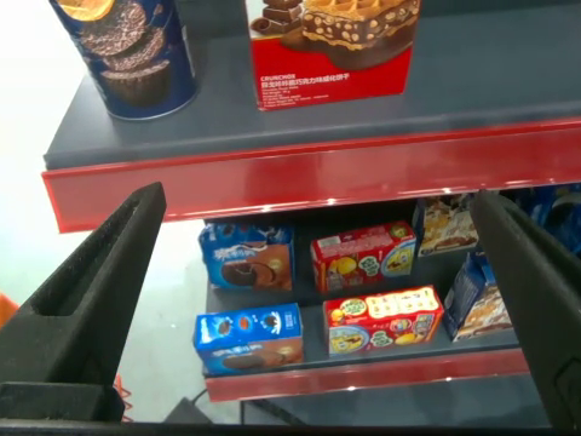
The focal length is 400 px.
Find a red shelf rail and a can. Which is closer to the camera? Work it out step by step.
Red shelf rail: pixel (304, 176), depth ~ 24.9 cm
Can: pixel (126, 32), depth ~ 22.4 cm
Compare the depths: 22.4 < 24.9
Answer: can
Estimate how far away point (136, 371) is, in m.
1.194
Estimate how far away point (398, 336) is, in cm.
53.8
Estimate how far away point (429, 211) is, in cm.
59.1
